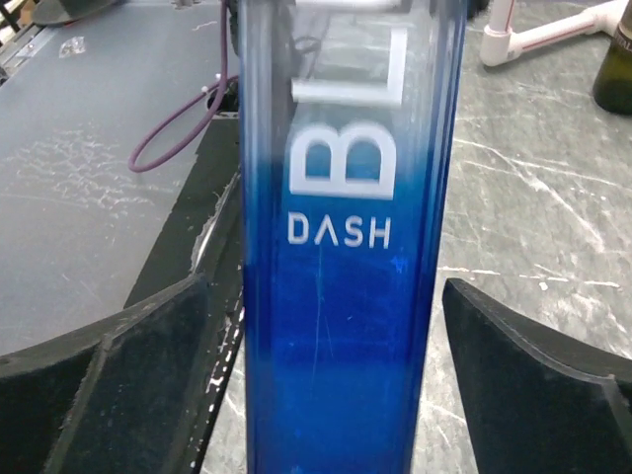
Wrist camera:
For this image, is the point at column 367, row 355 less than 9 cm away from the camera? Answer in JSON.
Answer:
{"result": false}
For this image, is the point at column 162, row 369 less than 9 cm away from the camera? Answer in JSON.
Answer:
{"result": false}
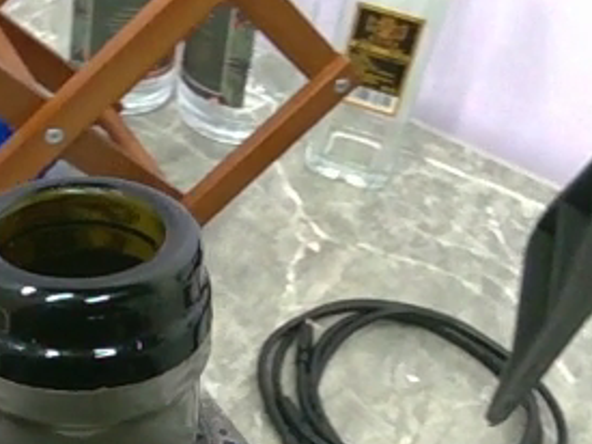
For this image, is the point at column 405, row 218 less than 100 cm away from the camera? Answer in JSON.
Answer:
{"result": true}
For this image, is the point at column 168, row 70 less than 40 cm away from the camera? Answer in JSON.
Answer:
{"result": false}
